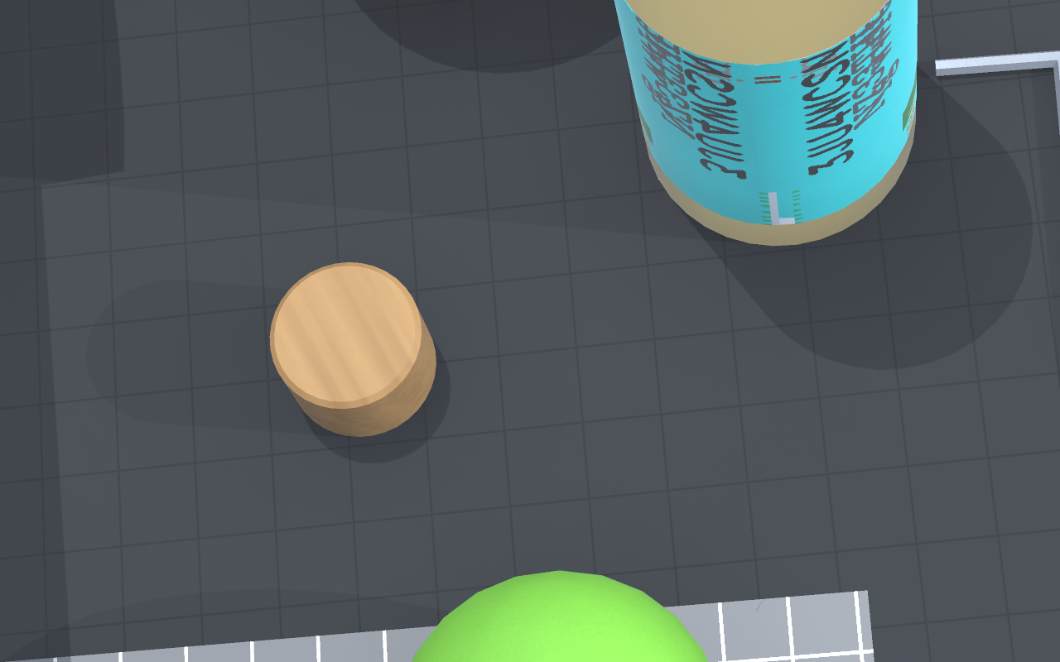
From the viewpoint of this photo, point <685, 97> is 66.0 centimeters away.
The cylinder at <353, 349> sits 71.2 centimeters from the camera.
From where the picture was taken, point <431, 250> is about 74.6 centimeters away.
The distance from the camera to point <574, 115> is 75.2 centimeters.
In this image, the depth of point <553, 47> is roughly 75.8 centimeters.
In this image, the depth of point <570, 505> is roughly 72.3 centimeters.
